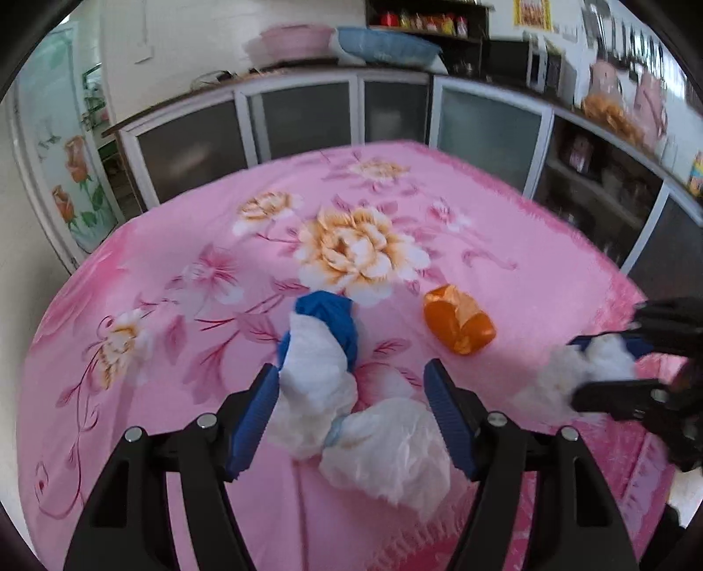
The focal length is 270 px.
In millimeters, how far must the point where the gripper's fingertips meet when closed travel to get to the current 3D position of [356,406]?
46

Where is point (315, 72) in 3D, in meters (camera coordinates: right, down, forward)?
(-0.133, -0.843, 0.734)

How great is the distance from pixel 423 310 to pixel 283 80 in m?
0.975

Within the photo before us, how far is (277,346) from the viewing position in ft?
0.631

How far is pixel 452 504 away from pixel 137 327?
288mm

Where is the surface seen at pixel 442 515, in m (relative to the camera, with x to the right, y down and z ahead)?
(0.052, 0.123, 0.110)

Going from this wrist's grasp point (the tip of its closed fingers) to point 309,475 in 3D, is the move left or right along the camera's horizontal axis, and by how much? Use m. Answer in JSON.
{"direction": "left", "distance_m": 0.024}

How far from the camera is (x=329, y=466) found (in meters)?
0.119

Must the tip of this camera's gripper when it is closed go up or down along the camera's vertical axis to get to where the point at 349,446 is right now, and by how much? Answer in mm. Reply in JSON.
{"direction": "down", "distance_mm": 39}

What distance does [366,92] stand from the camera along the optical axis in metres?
0.918

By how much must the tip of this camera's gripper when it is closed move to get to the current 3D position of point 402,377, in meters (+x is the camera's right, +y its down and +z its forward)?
(0.035, 0.018, 0.044)

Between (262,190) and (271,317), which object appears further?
(262,190)

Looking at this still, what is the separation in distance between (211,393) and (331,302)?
0.108 m

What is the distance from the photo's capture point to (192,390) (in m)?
0.163

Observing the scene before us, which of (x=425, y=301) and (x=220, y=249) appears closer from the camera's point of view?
(x=425, y=301)

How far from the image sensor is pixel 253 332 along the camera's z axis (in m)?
0.200

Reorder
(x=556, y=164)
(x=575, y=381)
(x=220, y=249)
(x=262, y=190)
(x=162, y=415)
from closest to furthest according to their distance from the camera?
(x=575, y=381), (x=162, y=415), (x=220, y=249), (x=262, y=190), (x=556, y=164)

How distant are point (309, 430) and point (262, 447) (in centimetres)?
4.4

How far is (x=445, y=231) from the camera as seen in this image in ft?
0.964

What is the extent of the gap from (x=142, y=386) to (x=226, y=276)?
0.424 ft

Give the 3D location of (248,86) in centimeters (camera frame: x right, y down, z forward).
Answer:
(-34.9, -72.1, 65.3)

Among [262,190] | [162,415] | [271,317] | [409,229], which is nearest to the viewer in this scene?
[162,415]

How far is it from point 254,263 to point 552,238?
1.256 feet

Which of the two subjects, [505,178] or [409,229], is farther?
[505,178]

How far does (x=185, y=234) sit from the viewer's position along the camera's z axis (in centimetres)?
29.1

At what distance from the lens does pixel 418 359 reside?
184 mm

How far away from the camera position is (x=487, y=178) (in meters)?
0.414
